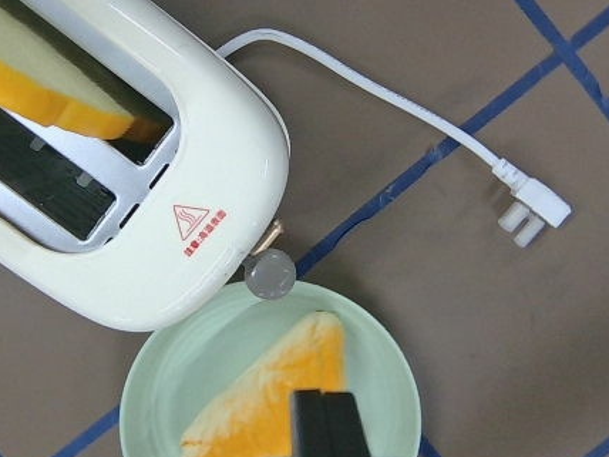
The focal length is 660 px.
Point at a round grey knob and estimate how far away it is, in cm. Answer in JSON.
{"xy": [272, 268], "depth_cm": 30.3}
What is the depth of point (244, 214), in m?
0.278
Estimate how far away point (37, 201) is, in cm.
29.1
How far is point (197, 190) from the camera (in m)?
0.276
